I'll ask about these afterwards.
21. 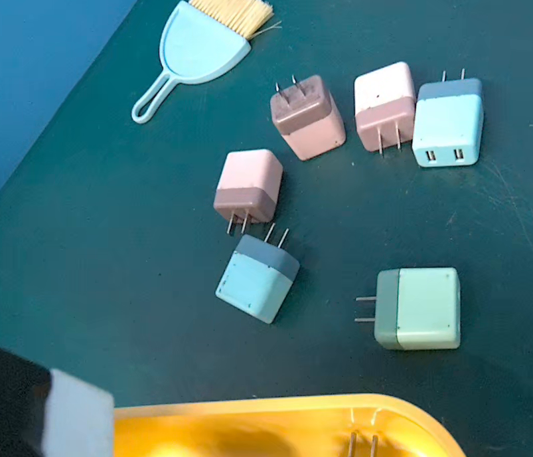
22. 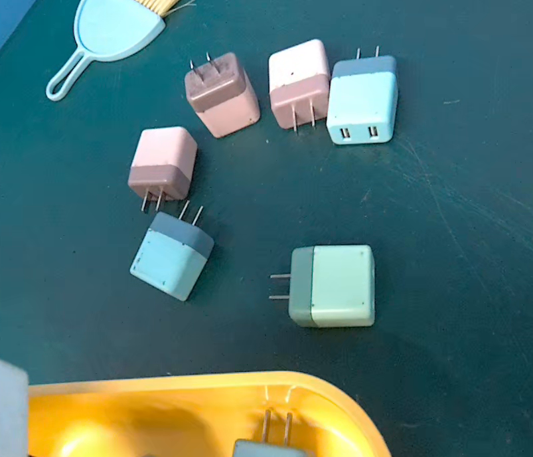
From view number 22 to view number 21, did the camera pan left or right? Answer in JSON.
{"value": "left"}
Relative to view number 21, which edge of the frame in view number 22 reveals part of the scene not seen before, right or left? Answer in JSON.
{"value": "right"}
